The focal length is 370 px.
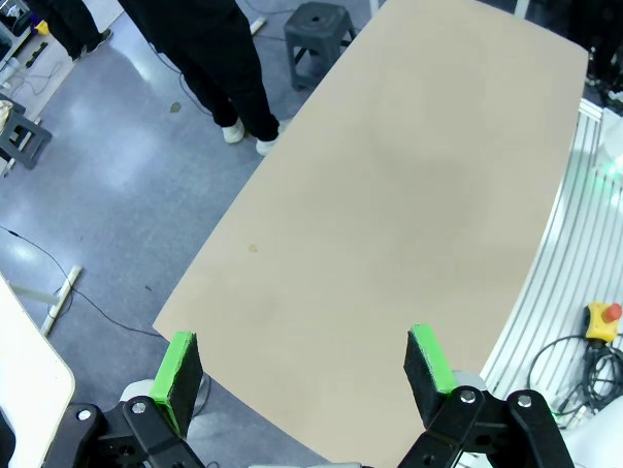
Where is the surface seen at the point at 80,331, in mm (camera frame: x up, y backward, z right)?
(-545, -1774, -1289)

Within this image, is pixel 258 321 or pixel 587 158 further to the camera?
pixel 587 158

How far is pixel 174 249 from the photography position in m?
1.81

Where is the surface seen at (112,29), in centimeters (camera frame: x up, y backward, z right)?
(186.1, -270.5, -179.1)

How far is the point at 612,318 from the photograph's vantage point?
1.957 ft

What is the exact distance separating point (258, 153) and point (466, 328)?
1.51 m

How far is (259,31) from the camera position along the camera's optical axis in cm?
222.9

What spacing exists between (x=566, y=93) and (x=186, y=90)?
2.11 m

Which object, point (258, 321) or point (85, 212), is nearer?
point (258, 321)

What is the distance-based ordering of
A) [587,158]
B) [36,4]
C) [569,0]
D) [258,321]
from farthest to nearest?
1. [36,4]
2. [569,0]
3. [587,158]
4. [258,321]

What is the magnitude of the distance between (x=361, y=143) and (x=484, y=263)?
14.06 inches

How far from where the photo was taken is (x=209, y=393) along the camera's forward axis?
1548 mm

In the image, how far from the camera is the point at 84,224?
2.01 meters

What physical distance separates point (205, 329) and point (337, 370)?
273 mm

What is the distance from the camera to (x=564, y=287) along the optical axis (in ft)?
2.38

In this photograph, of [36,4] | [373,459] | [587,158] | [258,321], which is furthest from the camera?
[36,4]

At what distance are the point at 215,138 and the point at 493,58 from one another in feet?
5.10

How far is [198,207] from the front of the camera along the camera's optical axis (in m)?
1.86

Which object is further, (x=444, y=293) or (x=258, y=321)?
(x=258, y=321)

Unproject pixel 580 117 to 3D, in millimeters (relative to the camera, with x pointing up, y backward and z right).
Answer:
(335, -845, 777)

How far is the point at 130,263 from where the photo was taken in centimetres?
184.3

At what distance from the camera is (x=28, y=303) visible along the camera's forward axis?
1923 millimetres

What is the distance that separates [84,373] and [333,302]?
5.740 feet
